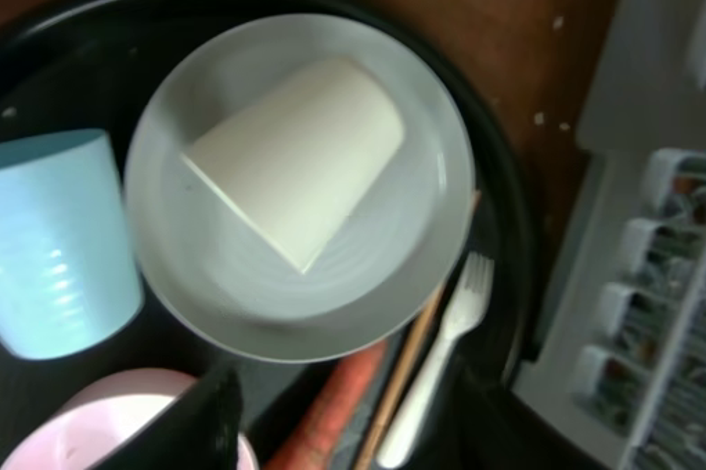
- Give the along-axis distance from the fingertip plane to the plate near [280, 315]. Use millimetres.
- 143 mm
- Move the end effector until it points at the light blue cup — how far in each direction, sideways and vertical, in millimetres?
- left by 119 mm, up by 0 mm
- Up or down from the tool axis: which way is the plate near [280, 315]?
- down
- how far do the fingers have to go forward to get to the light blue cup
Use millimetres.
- 72 mm
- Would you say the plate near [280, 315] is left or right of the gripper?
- left
